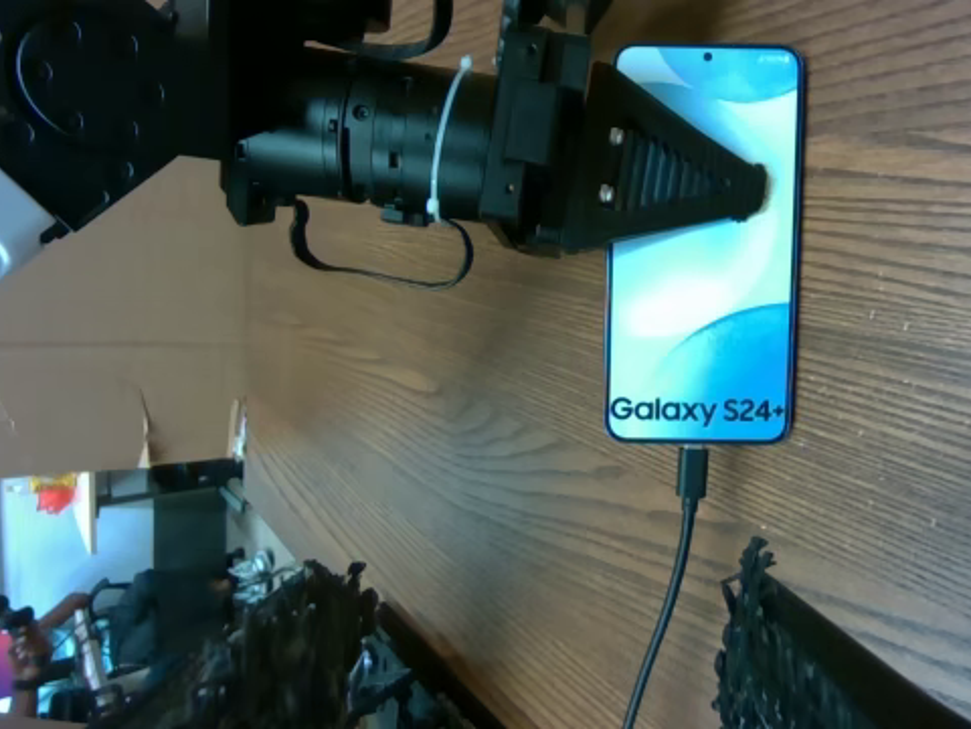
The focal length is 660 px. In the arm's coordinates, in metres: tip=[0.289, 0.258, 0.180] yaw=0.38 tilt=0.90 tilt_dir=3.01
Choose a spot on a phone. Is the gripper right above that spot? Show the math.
Phone: at (700, 244)
Where the gripper would land: (965, 453)
Error right in the image: about -0.087 m
Error up in the image: about 0.077 m
Image right, in the arm's axes = (cos(yaw), sin(yaw)) = (cos(0.38), sin(0.38)) = (0.929, 0.371)
Image up, in the arm's axes = (-sin(yaw), cos(yaw)) = (-0.371, 0.929)
Move = error right * image right + error up * image up = -0.087 * (0.929, 0.371) + 0.077 * (-0.371, 0.929) = (-0.109, 0.039) m
Target = tip + move = (0.289, 0.258) + (-0.109, 0.039) = (0.180, 0.297) m
Length of the move = sqrt((-0.109)^2 + 0.039^2) = 0.116 m
Lined up (within 0.02 m)? 0.116 >= 0.02, so no
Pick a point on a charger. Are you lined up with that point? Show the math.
Charger: at (694, 476)
Where the gripper would land: (965, 453)
Error right in the image: about -0.096 m
Error up in the image: about -0.020 m
Image right, in the arm's axes = (cos(yaw), sin(yaw)) = (cos(0.38), sin(0.38)) = (0.929, 0.371)
Image up, in the arm's axes = (-sin(yaw), cos(yaw)) = (-0.371, 0.929)
Move = error right * image right + error up * image up = -0.096 * (0.929, 0.371) + (-0.020) * (-0.371, 0.929) = (-0.082, -0.054) m
Target = tip + move = (0.289, 0.258) + (-0.082, -0.054) = (0.207, 0.204) m
Length of the move = sqrt((-0.082)^2 + (-0.054)^2) = 0.098 m
Lined up (within 0.02 m)? 0.098 >= 0.02, so no
